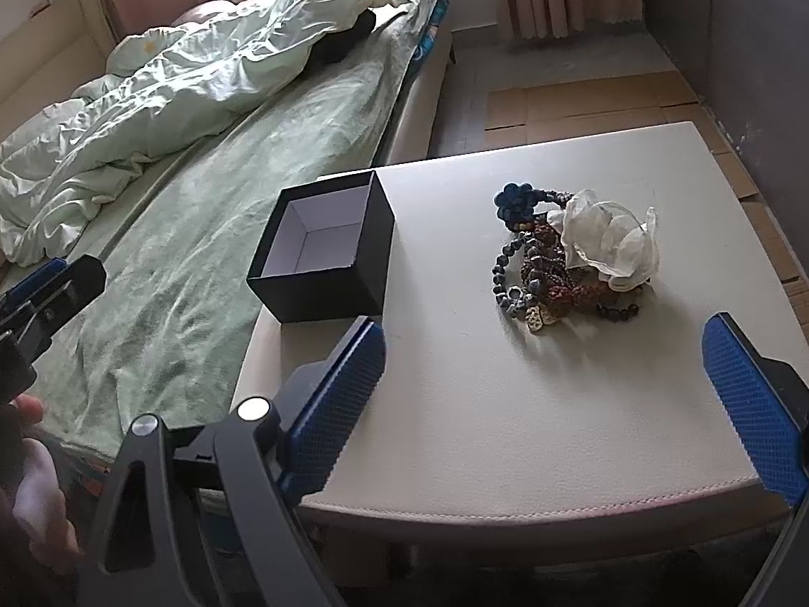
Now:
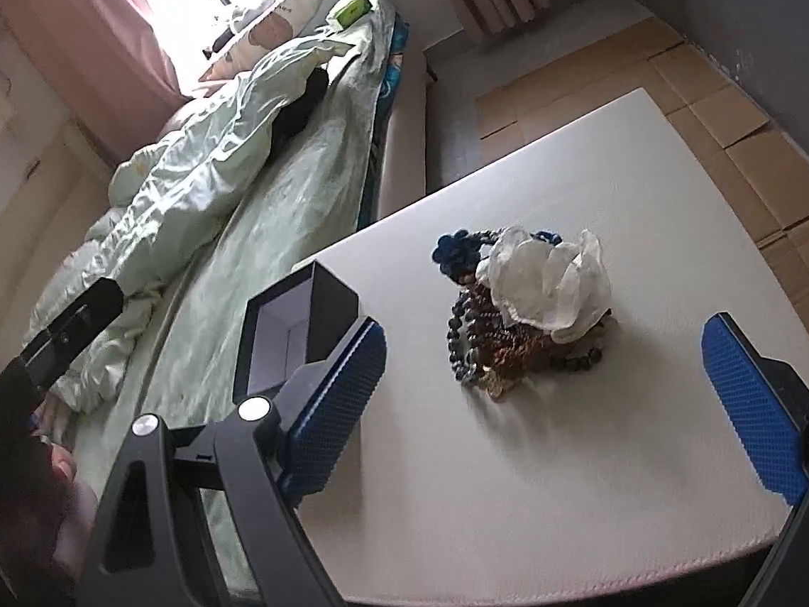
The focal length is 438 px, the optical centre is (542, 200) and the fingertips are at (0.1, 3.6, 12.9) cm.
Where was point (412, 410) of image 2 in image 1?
[448, 334]
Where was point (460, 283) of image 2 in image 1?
[514, 229]
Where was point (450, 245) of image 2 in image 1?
[514, 193]
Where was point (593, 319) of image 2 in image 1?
[641, 279]
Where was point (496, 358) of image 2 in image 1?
[552, 292]
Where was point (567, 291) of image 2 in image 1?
[629, 250]
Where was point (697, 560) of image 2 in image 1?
[705, 488]
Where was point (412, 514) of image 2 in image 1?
[430, 427]
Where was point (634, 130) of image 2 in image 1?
[676, 152]
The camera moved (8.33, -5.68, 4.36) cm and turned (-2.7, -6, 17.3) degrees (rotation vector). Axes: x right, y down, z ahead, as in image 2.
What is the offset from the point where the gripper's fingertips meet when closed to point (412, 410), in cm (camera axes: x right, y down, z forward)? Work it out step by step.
Same point in image 1: (448, 334)
Lens distortion: too large to triangulate
Depth by eye ≈ 28.0 cm
Right of the camera ≈ -9.3 cm
Down from the camera ≈ 15.2 cm
From the fingertips = (right, down, depth) − fingertips = (-9.3, 15.2, 28.0) − (0.1, 3.6, 12.9) = (-9.4, 11.6, 15.1) cm
Would closing now pinch that exact spot? no
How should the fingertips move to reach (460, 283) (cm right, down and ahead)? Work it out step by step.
Same point in image 1: (514, 229)
Lens distortion: small
With the camera's turn undone = (514, 229) rotated by (2.7, 6, -17.3) degrees = (566, 209)
Disparity in x = 566 − 460 = 106 px
Pixels from centre = 566 − 542 = 24 px
Depth = (focal length × move right − pixels from centre × move ahead) / disparity = (438 × 8.33 − 24 × 4.36) / 106 = (3648.54 − 104.64) / 106 = 3543.9 / 106 = 33.4 cm
Right of the camera ≈ -6.3 cm
Down from the camera ≈ 6.5 cm
From the fingertips = (right, down, depth) − fingertips = (-6.3, 6.5, 33.4) − (0.1, 3.6, 12.9) = (-6.4, 2.9, 20.5) cm
Would closing now pinch that exact spot? no
